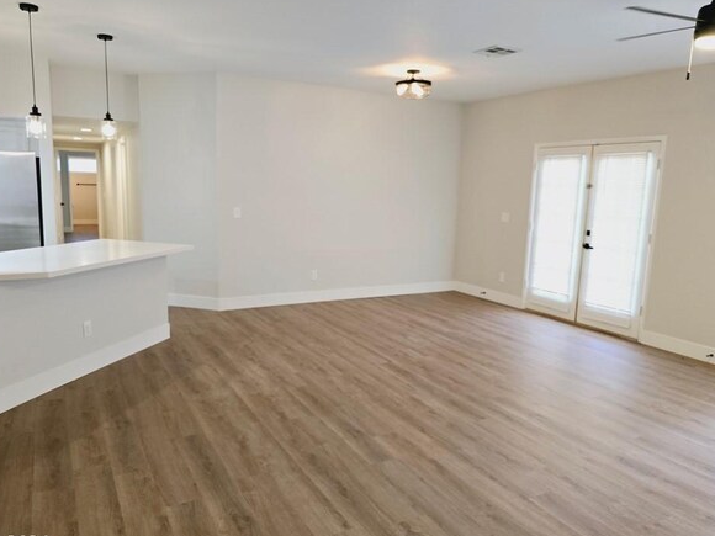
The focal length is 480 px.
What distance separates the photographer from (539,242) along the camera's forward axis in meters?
6.31

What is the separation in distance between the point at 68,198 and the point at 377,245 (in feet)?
33.8

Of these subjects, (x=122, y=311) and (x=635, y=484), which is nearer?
(x=635, y=484)

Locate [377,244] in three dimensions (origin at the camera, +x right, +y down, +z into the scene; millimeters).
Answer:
(296, -343, 6966)

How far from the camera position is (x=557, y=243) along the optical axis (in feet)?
19.8

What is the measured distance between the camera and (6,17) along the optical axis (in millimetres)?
3816

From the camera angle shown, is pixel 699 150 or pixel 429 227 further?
pixel 429 227

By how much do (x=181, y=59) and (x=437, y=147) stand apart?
12.3 feet

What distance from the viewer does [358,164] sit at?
21.7 ft

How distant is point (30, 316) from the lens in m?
3.37

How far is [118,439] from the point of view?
2.94 m

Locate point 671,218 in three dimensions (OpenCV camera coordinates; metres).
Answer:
(3.18, -0.50, 4.84)

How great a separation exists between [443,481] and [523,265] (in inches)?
175

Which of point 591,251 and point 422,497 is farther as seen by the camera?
point 591,251

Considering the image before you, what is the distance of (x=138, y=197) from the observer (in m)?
6.40

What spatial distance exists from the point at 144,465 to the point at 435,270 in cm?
553

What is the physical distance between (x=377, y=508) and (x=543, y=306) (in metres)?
4.59

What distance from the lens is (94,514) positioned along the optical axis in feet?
7.43

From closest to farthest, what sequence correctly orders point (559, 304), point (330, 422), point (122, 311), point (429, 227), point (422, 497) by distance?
point (422, 497) < point (330, 422) < point (122, 311) < point (559, 304) < point (429, 227)

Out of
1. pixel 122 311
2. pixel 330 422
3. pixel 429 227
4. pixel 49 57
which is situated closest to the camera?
pixel 330 422

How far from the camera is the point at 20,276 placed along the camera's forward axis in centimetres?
310

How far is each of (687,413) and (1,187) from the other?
21.6 ft

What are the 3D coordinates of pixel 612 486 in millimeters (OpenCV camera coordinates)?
(1376, 1178, 2610)
